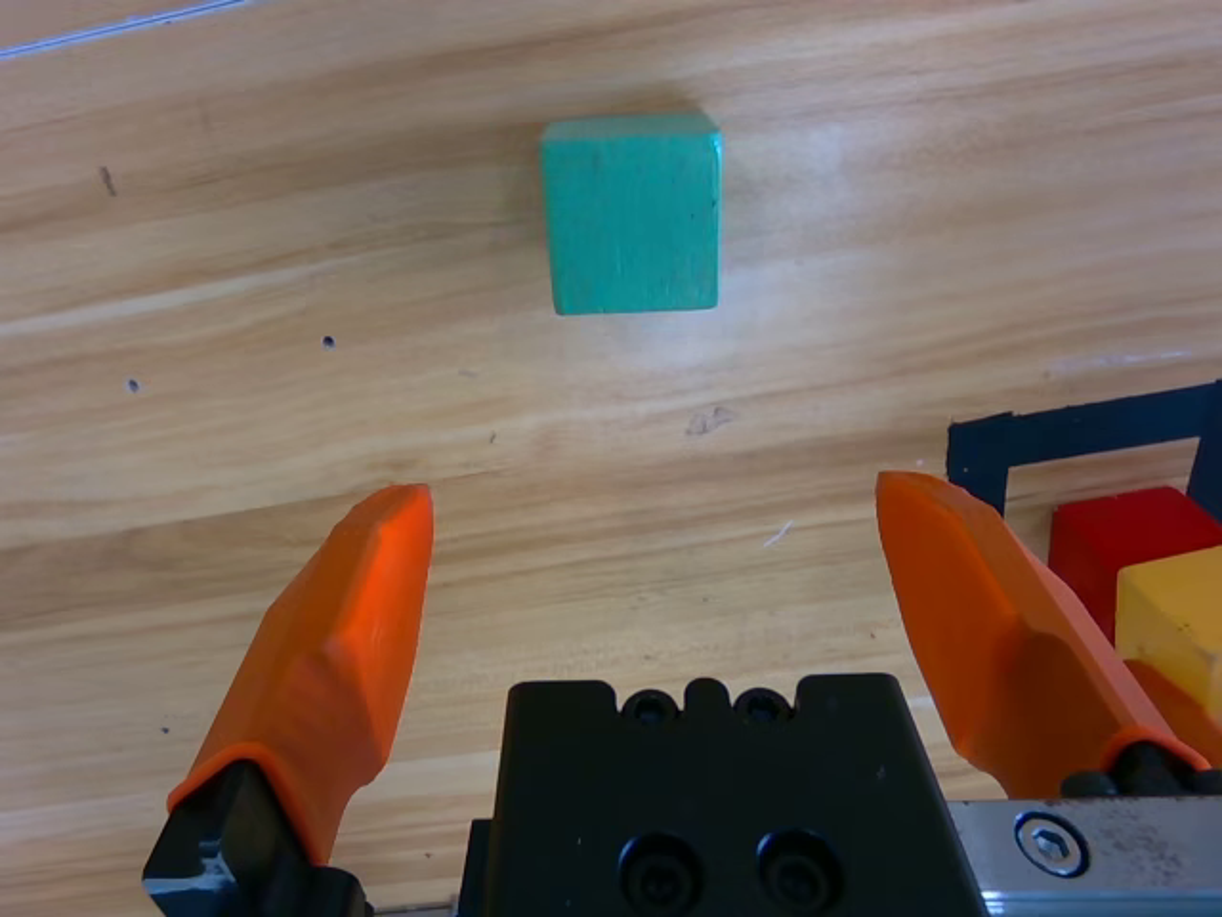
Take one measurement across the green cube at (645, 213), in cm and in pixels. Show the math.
True span ≈ 3.9 cm
Edge pixels: (549, 218), (718, 210)
Span in the image = √((718 - 549)² + (218 - 210)²) = 169 px
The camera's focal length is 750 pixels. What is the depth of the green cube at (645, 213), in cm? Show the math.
Distance from the camera = focal length · true span / span in the image = 750 · 3.9 / 169 = 17.3 cm
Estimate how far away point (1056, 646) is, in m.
0.092
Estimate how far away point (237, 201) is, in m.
0.209
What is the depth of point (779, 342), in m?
0.230
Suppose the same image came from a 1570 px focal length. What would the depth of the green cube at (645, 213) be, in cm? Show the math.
Distance from the camera = focal length · true span / span in the image = 1570 · 3.9 / 169 = 36.2 cm
